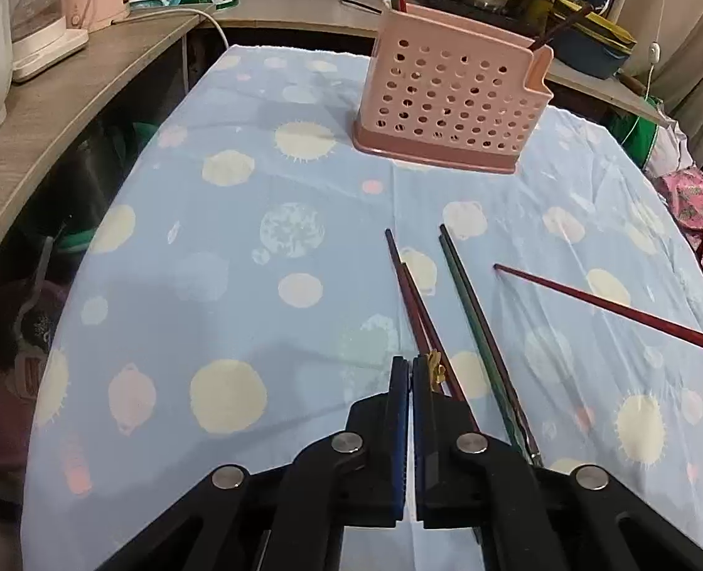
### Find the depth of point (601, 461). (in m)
about 0.208m

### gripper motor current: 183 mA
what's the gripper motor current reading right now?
183 mA

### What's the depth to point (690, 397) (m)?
about 0.241m

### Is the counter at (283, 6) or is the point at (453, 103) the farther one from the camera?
the counter

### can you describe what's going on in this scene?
a black two-fingered gripper is reaching over a table covered with a light blue cloth that has planets and suns on it. several chopsticks in dark red, green and brown are lying on the cloth, and a pink holder with holes stands at the far end. wooden counters with household stuff on them run along the back and left side.

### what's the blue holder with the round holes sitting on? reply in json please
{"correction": "the holder with the round holes is pink, not blue", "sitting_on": "a table covered with a patterned cloth"}

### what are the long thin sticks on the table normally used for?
picking up food to eat

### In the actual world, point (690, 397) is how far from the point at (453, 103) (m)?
about 0.360m

